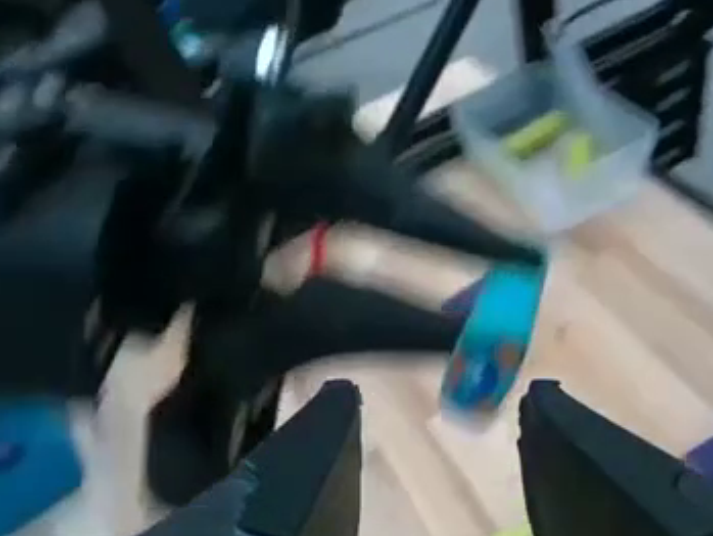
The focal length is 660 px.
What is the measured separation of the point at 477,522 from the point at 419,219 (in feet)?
1.111

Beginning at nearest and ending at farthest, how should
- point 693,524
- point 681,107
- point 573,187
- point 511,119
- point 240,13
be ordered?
point 693,524, point 240,13, point 573,187, point 511,119, point 681,107

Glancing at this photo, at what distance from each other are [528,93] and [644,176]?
16.5 centimetres

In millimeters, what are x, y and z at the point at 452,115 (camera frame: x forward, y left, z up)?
(785, -114, 179)

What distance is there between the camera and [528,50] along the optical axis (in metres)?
0.741

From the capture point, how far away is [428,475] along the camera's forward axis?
48.8 cm

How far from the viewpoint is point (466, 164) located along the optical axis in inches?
29.16

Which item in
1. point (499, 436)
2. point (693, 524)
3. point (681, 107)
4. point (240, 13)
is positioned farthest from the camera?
point (681, 107)

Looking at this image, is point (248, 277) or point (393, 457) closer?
point (248, 277)

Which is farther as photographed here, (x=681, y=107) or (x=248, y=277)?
(x=681, y=107)

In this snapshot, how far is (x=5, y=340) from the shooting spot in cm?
15.0

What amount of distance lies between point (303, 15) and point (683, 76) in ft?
2.502

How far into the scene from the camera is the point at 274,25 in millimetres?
174

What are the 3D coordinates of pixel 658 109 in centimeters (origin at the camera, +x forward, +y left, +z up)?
(82.8, -38.4, 20.0)

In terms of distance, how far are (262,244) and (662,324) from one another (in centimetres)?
43.0

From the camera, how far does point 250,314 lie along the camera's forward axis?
197 mm

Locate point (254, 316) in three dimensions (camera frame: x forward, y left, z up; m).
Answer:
(0.196, 0.030, -0.014)

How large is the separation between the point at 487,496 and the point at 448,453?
46 mm

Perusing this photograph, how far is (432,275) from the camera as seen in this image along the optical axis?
633 millimetres

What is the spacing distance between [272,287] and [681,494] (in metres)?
0.158

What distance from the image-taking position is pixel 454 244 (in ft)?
0.595

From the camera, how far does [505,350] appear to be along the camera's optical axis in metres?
0.183

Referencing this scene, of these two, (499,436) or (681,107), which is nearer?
(499,436)
